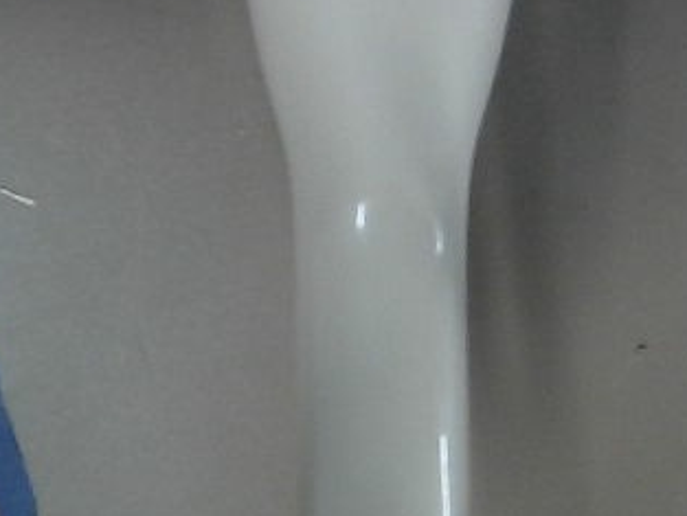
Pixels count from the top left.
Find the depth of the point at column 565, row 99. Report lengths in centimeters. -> 22.0 cm
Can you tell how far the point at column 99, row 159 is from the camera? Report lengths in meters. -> 0.209 m
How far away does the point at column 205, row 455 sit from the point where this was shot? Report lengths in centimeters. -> 23.7 cm
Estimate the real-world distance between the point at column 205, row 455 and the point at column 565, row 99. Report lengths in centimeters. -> 11.5 cm
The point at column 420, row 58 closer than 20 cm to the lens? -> yes
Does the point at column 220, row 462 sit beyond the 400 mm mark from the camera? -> no
